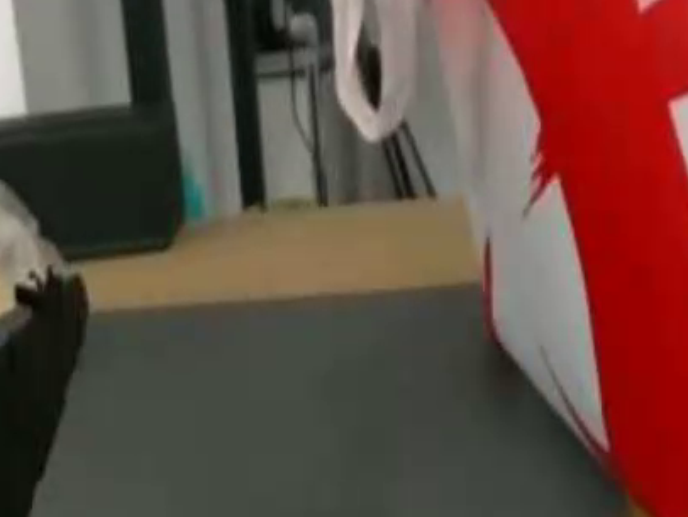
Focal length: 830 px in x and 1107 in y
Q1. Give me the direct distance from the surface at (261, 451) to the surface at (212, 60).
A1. 46.7 inches

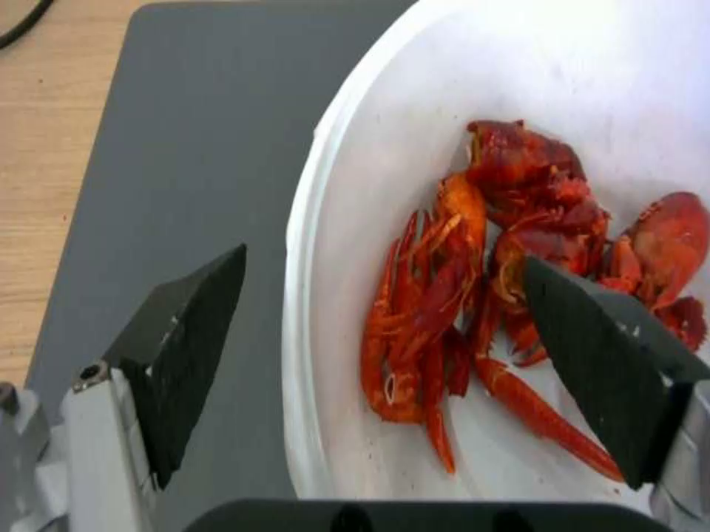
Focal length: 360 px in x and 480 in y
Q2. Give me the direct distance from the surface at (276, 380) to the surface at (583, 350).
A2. 5.4 inches

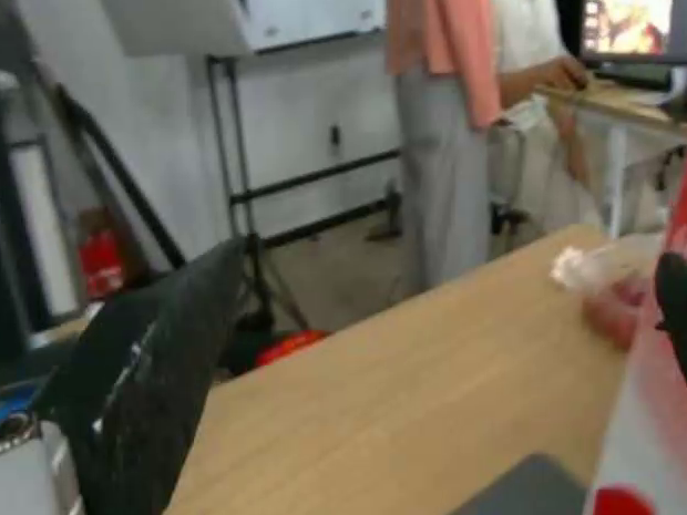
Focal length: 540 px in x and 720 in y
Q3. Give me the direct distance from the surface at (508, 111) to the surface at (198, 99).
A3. 61.6 inches

